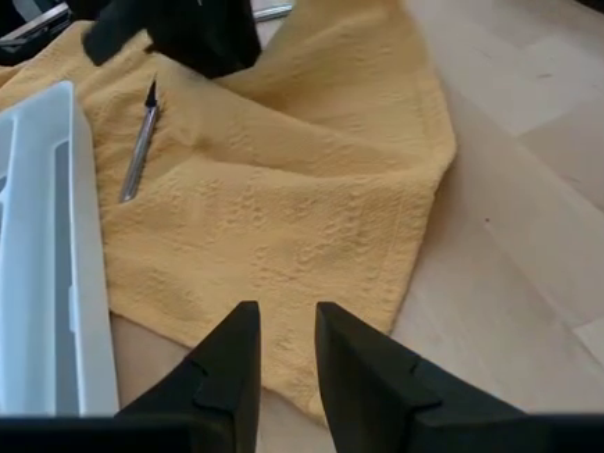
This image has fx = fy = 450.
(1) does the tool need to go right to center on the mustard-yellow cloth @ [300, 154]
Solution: Yes
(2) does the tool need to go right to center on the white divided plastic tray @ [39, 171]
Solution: No
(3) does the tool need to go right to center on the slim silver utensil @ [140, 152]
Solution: No
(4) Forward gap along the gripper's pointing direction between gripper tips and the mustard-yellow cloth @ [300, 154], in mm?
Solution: 207 mm
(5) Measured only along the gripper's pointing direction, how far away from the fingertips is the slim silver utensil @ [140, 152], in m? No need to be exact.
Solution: 0.29 m
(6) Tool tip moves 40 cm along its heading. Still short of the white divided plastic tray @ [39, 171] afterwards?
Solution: No
